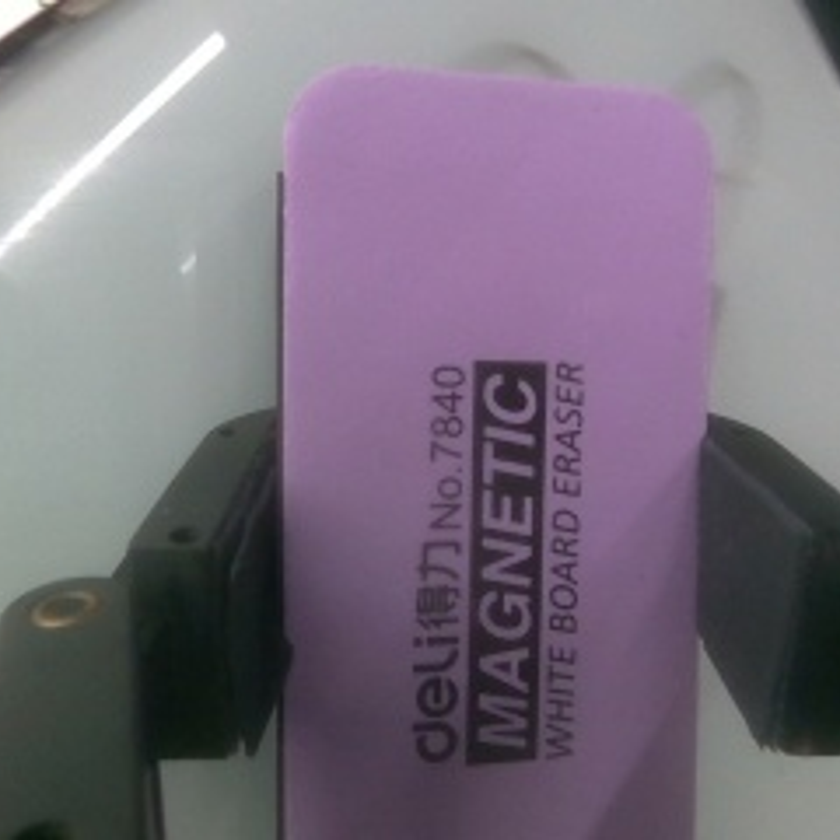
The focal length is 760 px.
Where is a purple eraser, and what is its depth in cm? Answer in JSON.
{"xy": [495, 204], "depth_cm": 7.8}
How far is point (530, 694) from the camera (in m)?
0.08
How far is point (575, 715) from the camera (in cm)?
7.8
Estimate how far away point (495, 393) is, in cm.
7.8
